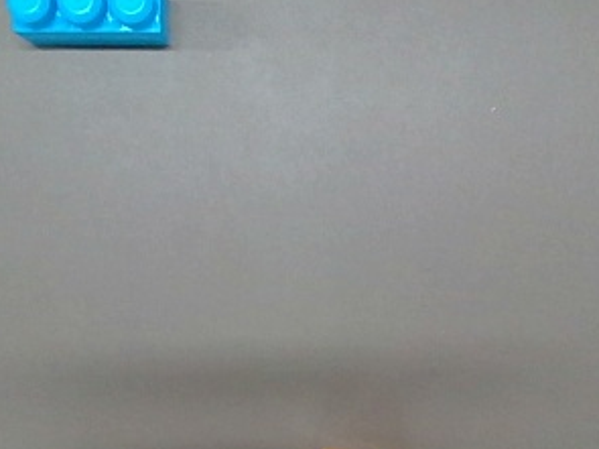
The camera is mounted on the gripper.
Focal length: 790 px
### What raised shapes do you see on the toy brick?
Round studs

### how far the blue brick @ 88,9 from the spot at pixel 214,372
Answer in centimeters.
25.2cm

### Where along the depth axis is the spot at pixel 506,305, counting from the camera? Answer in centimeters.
55.4cm

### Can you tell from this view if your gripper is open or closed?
No, it isn't clearly visible

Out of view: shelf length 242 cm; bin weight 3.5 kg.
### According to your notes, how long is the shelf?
The shelf is 242 cm long.

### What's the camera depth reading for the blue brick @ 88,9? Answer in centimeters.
48.9cm

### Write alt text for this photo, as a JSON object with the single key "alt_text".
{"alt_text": "A bright blue toy brick with round studs, cut off by the top edge of the view, on a plain grey surface."}

